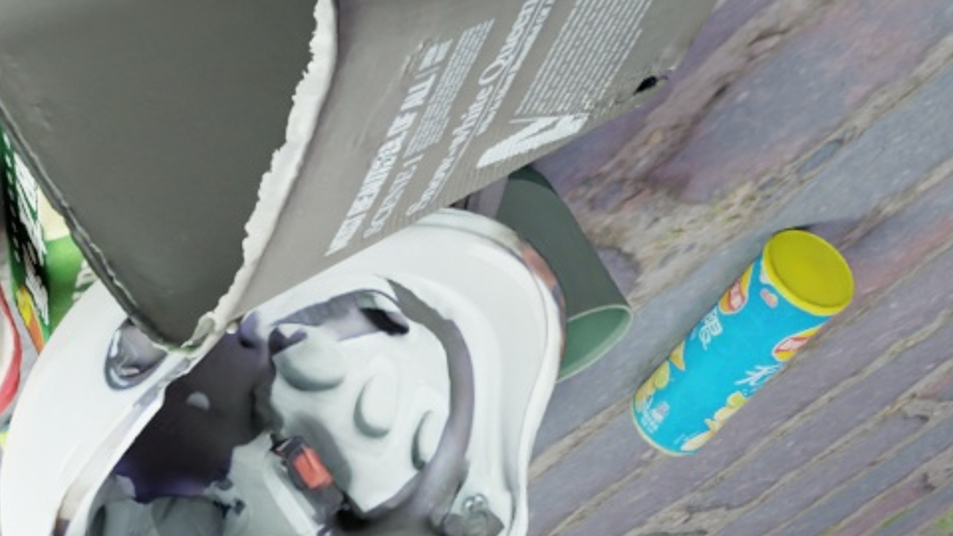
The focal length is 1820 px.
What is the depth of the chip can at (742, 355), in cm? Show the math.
Edge pixels: (643, 438), (835, 246)
True size across the view ≈ 20.5 cm
Apparent size = √((835 - 643)² + (438 - 246)²) = 272 px
Depth = focal length × true size / apparent size = 1820 × 20.5 / 272 = 137.2 cm
